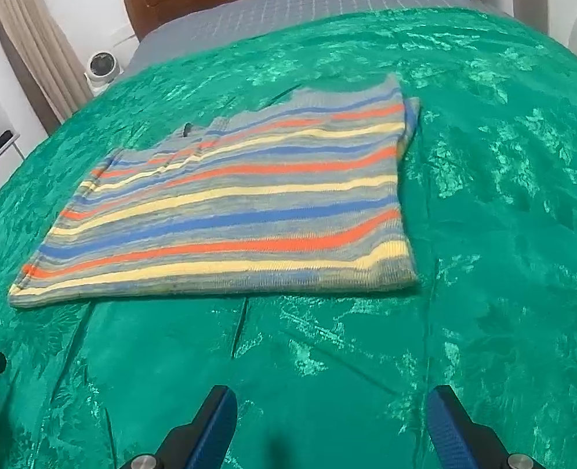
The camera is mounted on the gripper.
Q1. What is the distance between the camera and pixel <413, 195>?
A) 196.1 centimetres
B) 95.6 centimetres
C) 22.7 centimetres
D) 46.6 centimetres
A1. C

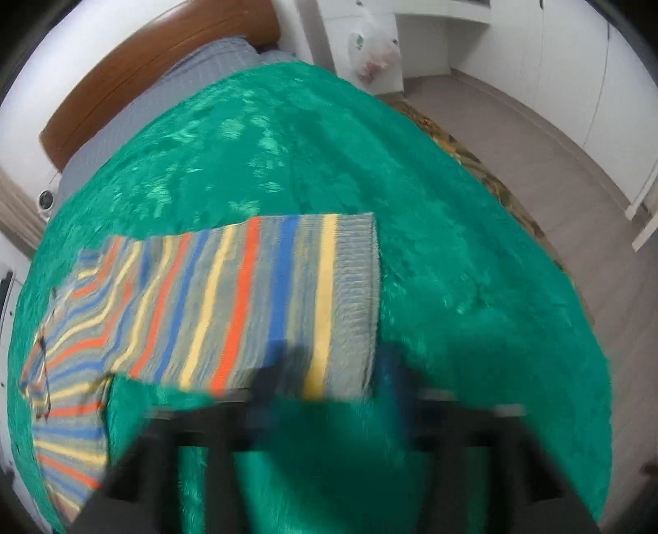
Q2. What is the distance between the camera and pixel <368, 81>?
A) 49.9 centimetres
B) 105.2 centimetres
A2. B

